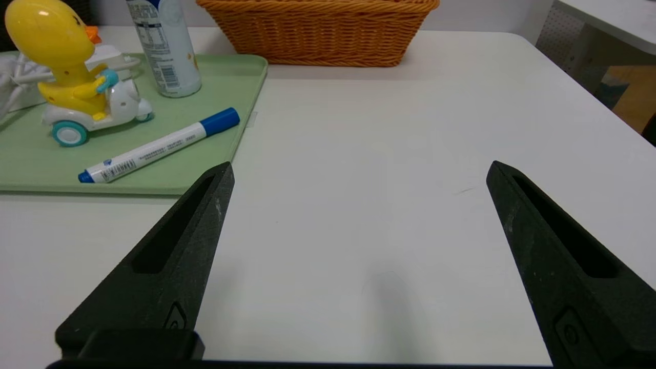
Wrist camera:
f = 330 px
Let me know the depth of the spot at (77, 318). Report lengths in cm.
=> 6.2
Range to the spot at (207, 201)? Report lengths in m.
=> 0.096
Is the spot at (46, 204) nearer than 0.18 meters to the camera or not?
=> no
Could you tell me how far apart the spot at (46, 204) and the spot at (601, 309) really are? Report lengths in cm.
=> 33.8
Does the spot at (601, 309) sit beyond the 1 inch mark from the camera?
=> yes
